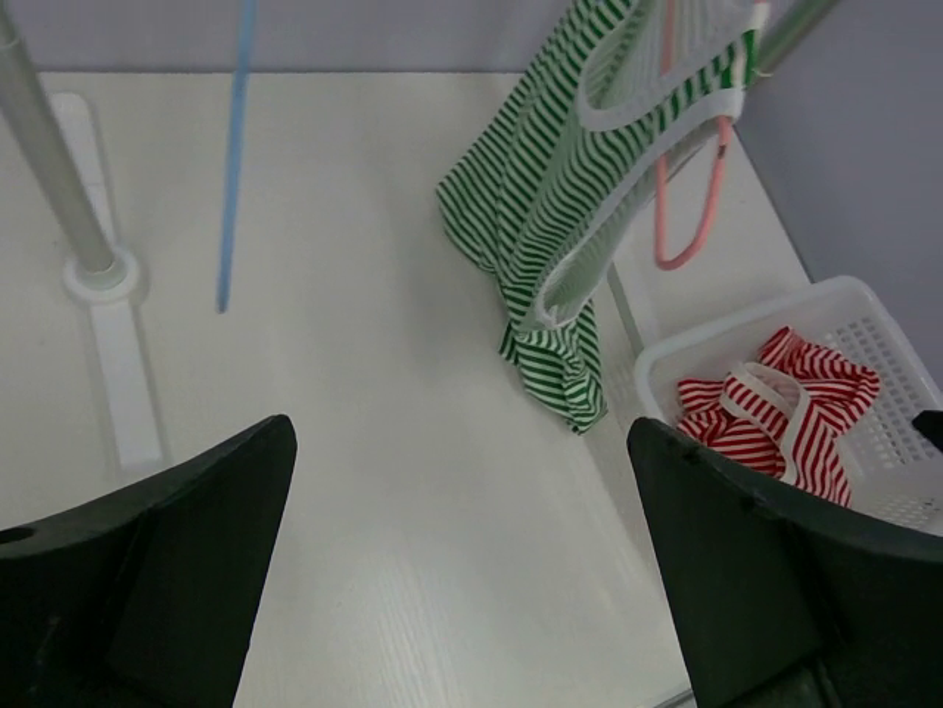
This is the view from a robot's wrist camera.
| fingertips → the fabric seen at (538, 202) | 32.1 centimeters |
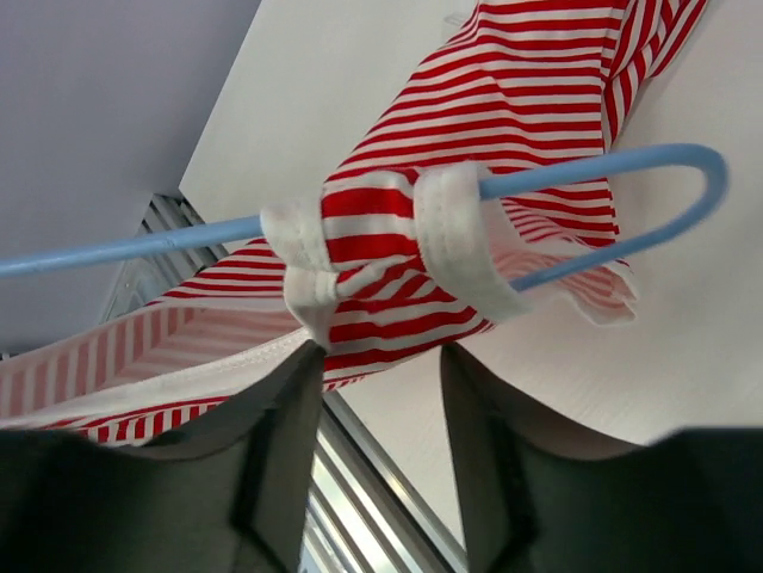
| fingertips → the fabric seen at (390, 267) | 3.9 centimeters |
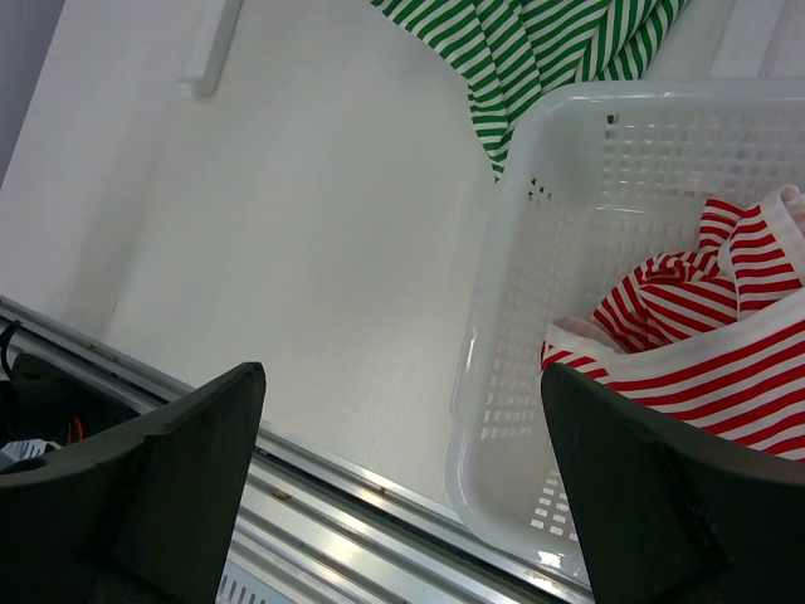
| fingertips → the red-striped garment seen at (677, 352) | 16.2 centimeters |
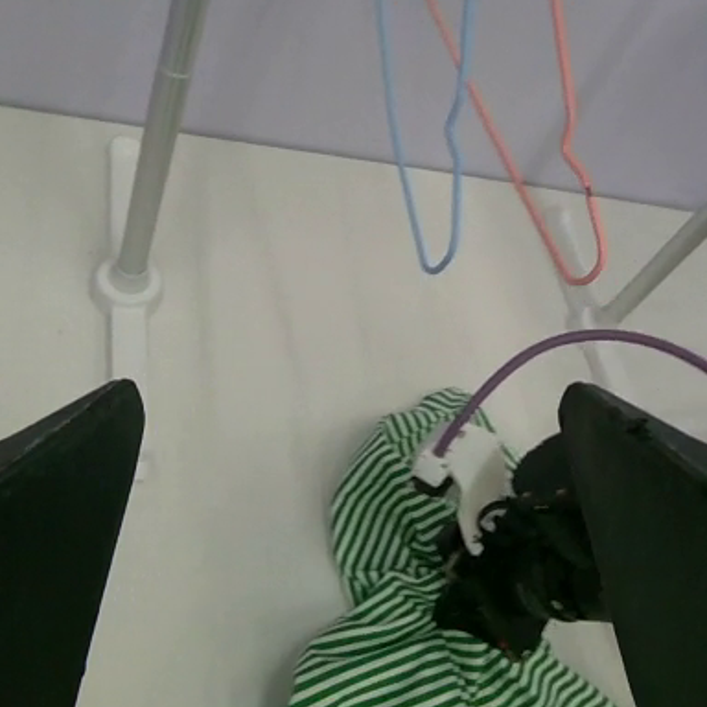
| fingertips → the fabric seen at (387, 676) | 41.1 centimeters |
